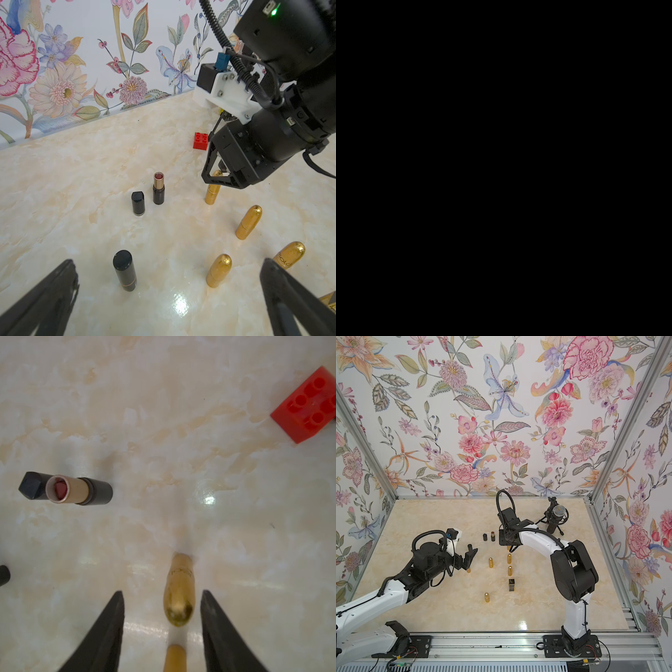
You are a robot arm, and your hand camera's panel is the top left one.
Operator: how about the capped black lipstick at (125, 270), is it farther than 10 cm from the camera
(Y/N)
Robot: Y
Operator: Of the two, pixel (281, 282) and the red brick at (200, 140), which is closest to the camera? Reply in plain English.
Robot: pixel (281, 282)
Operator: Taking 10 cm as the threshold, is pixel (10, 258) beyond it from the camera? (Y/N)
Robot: Y
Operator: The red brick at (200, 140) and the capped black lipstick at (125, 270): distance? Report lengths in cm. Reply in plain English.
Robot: I'd say 31.4 cm.
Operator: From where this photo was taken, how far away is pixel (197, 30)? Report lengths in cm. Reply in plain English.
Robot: Its depth is about 56.6 cm.
